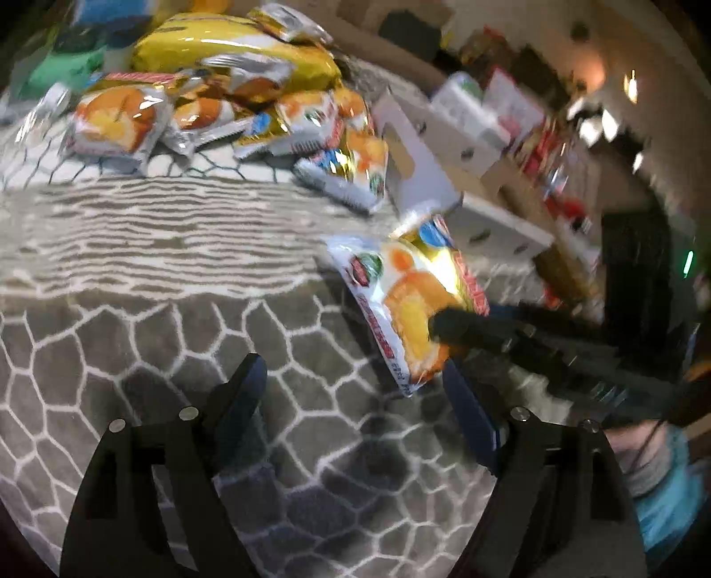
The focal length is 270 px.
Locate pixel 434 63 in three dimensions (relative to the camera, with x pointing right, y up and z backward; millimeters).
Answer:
(524, 1437, -1276)

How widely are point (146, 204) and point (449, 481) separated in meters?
0.268

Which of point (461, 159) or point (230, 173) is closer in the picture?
point (230, 173)

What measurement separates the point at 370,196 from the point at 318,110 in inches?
3.11

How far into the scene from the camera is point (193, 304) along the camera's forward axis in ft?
0.402

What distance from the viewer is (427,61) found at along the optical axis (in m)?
1.215

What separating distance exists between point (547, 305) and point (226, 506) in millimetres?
475

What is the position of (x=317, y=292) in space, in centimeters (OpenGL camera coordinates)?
(-2.1, -0.3, -16.5)

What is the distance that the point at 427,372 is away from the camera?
136 mm

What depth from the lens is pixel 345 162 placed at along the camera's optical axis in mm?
187

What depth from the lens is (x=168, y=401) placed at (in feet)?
0.314

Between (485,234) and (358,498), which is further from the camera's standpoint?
(485,234)

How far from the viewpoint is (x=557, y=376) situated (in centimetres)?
8.7

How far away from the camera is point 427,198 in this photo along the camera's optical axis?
0.693 feet

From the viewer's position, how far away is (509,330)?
4.59 inches

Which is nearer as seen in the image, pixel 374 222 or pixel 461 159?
pixel 374 222

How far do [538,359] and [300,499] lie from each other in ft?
0.428

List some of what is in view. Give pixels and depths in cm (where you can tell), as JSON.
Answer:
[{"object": "patterned rug", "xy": [178, 311], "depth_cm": 11.6}, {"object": "large yellow bag", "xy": [236, 54]}, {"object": "box", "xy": [445, 147], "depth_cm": 34.5}]
